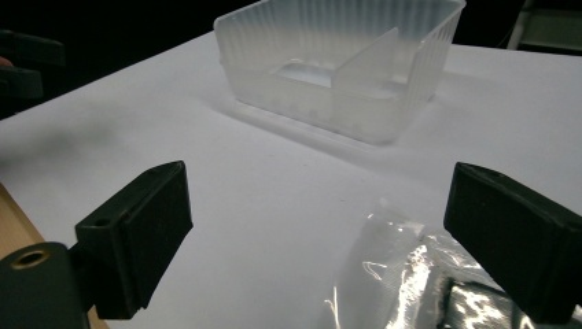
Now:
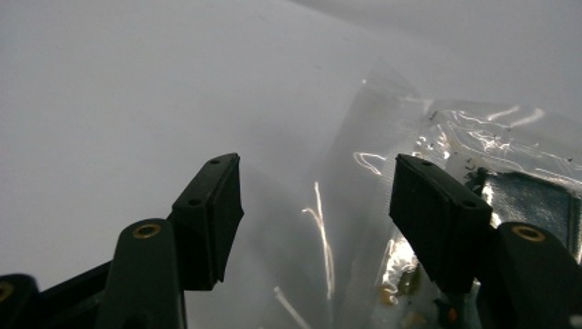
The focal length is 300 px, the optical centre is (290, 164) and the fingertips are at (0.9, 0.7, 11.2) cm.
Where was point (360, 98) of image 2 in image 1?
[368, 222]
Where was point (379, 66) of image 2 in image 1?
[383, 200]
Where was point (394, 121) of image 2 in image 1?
[393, 240]
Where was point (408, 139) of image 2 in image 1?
[403, 253]
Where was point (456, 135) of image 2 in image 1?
[437, 252]
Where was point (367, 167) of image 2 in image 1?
[371, 274]
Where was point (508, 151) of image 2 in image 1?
[474, 266]
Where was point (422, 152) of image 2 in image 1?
[412, 264]
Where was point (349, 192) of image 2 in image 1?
[358, 291]
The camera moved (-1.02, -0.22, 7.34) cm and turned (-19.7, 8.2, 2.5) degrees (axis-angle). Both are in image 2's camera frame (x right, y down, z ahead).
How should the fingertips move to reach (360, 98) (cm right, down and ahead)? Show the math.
In image 1: (368, 222)
Lens distortion: small
With the camera's turn undone = (368, 222) rotated by (19.7, -8.2, -2.5) degrees = (323, 115)
Shift in x = 323 - 360 = -37 px
Pixels from centre = 323 - 290 = 33 px
Depth = (focal length · move right - pixels from centre · move ahead) / shift = (300 · (-1.02) - 33 · 7.34) / (-37) = (-306 - 242.22) / (-37) = -548.22 / (-37) = 14.8 cm
Right of the camera = (x - centre x) · depth / focal length = (360 - 290) · 14.8 / 300 = 3.5 cm
Down from the camera = (y - centre y) · depth / focal length = (98 - 164) · 14.8 / 300 = -3.3 cm
From the fingertips = (right, down, depth) - fingertips = (3.5, -3.3, 14.8) - (0.9, 0.7, 11.2) = (2.6, -4.0, 3.6) cm
Would closing now pinch that exact spot? no
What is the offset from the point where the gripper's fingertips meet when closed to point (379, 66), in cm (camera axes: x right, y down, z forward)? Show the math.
In image 1: (383, 200)
Lens distortion: small
With the camera's turn undone = (383, 200) rotated by (19.7, -8.2, -2.5) degrees = (338, 93)
Shift in x = 338 - 379 = -41 px
Pixels from centre = 338 - 290 = 48 px
Depth = (focal length · move right - pixels from centre · move ahead) / shift = (300 · (-1.02) - 48 · 7.34) / (-41) = (-306 - 352.32) / (-41) = -658.32 / (-41) = 16.1 cm
Right of the camera = (x - centre x) · depth / focal length = (379 - 290) · 16.1 / 300 = 4.8 cm
Down from the camera = (y - centre y) · depth / focal length = (66 - 164) · 16.1 / 300 = -5.3 cm
From the fingertips = (right, down, depth) - fingertips = (4.8, -5.3, 16.1) - (0.9, 0.7, 11.2) = (3.9, -6.0, 4.9) cm
Would closing now pinch that exact spot? no
